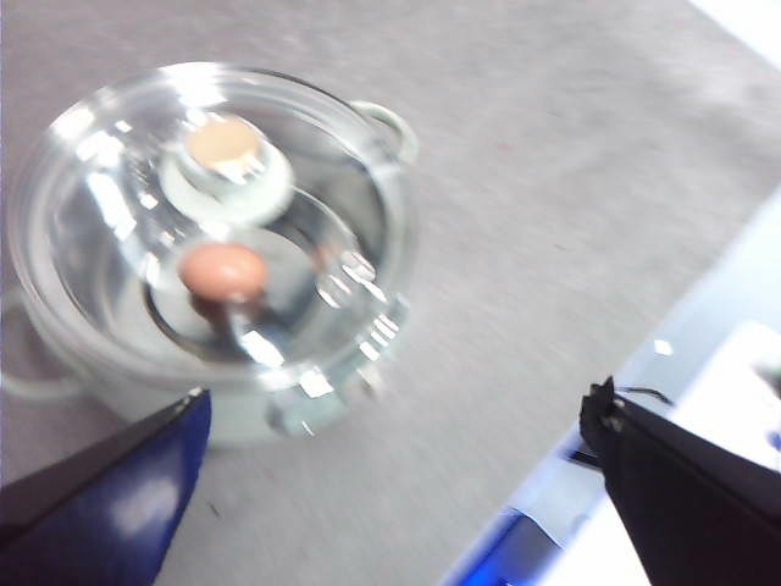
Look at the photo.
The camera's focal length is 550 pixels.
Would a small rightward step of the gripper, as seen by the wrist camera, shrink its side-to-side gap to the egg at pixel x=221, y=271? Return JSON.
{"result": "no"}

Seen from the camera, would moving leftward make the gripper's sideways miss of the lid worse? Return JSON.
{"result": "no"}

If the gripper must move toward the egg at pixel x=221, y=271, should it shift right or left in this view? Return JSON.
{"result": "left"}

Suppose the image is cut down the middle and the two halves trade places. Would the lid then sit in the left-hand half? Return JSON.
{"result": "no"}

